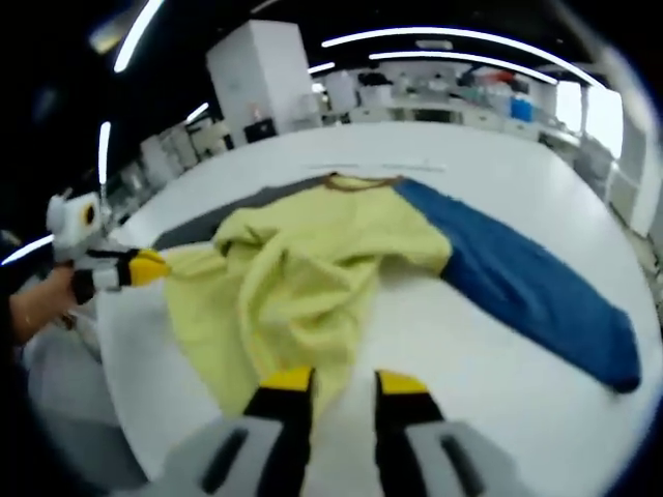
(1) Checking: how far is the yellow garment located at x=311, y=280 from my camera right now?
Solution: 6.0 inches
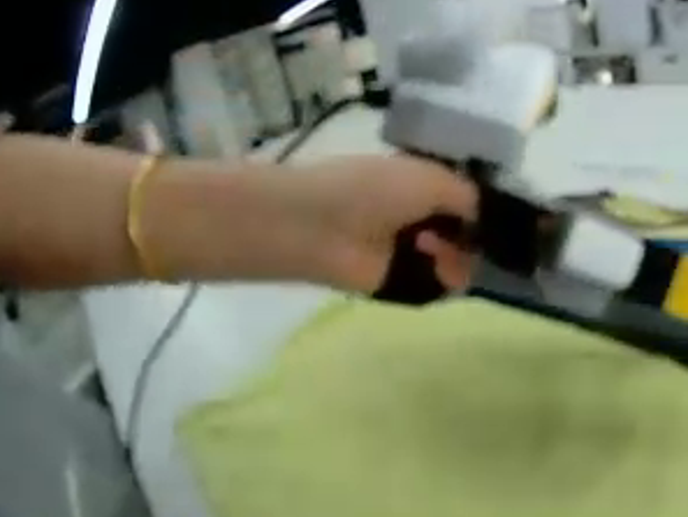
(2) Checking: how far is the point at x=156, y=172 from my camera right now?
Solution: 8.1 inches
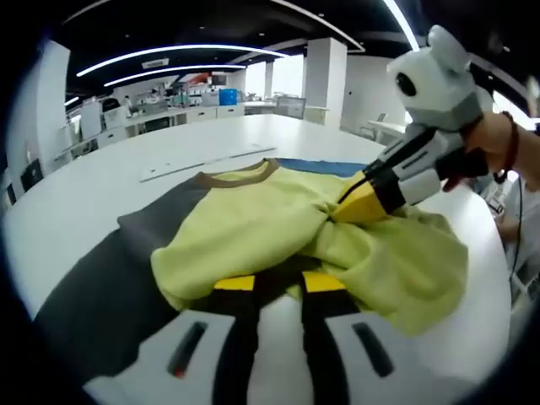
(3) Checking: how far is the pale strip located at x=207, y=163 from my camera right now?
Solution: 12.1 inches
